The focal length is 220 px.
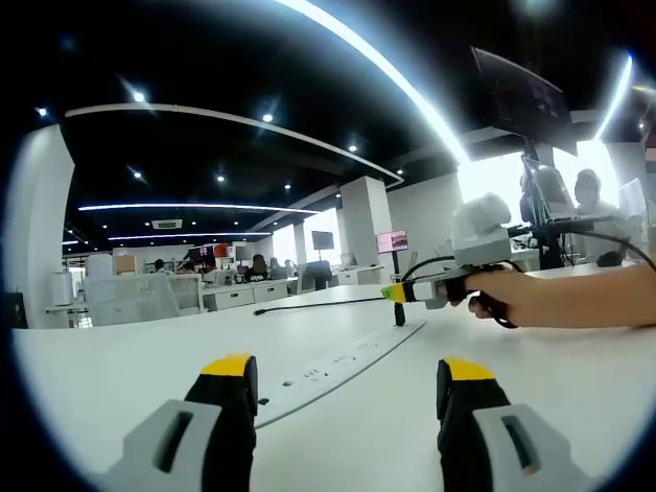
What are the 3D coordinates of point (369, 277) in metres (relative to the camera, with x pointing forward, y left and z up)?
(3.646, -0.694, -0.527)

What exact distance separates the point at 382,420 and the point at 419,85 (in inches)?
120.34

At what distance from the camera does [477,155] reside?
3.450 meters

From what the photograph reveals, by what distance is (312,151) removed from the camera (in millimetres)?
3525

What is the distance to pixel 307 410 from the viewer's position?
0.139m

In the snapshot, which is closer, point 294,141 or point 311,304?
point 311,304

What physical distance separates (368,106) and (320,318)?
9.638 feet

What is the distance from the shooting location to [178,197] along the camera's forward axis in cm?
415.2

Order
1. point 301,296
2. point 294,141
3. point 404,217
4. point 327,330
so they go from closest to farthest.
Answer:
point 327,330, point 301,296, point 294,141, point 404,217

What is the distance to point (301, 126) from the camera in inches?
112.15

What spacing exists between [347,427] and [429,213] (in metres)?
5.315

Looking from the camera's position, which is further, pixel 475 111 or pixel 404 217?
pixel 404 217

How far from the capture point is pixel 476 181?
372.1 cm

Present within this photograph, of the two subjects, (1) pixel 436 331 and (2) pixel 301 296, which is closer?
(1) pixel 436 331

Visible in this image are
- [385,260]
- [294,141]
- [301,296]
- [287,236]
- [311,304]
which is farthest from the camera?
[287,236]

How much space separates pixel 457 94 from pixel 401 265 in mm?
4068

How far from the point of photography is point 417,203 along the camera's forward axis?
5018 mm

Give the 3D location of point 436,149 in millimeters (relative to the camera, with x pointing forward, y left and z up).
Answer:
(3497, -1993, 1827)

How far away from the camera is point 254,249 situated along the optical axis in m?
6.337

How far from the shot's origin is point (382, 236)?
4.055 m

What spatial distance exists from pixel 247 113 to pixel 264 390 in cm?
302.1

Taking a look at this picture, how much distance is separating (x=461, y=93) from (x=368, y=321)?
3231 mm

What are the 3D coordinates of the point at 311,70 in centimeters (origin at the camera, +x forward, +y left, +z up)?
(182.6, 21.0, 190.1)
